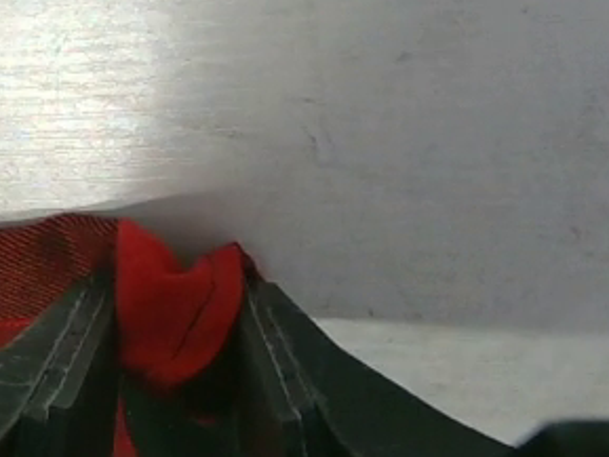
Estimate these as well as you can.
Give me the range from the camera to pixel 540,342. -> 15.0cm.
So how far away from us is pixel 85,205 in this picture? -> 14.3cm.
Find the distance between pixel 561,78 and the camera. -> 12.5cm.
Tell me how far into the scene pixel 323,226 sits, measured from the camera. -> 14.1cm.
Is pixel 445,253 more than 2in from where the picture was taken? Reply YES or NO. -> YES.
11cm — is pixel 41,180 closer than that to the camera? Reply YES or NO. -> NO.
